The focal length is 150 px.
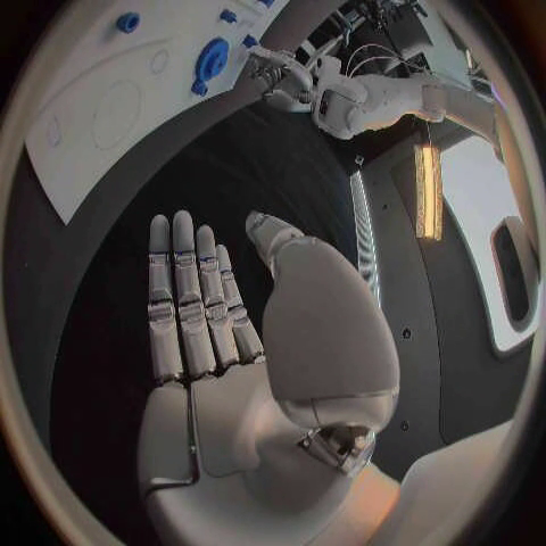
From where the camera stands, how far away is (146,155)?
16.7 cm

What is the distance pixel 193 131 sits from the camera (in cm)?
26.9

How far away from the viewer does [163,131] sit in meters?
0.17

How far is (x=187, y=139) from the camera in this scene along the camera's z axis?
265 millimetres
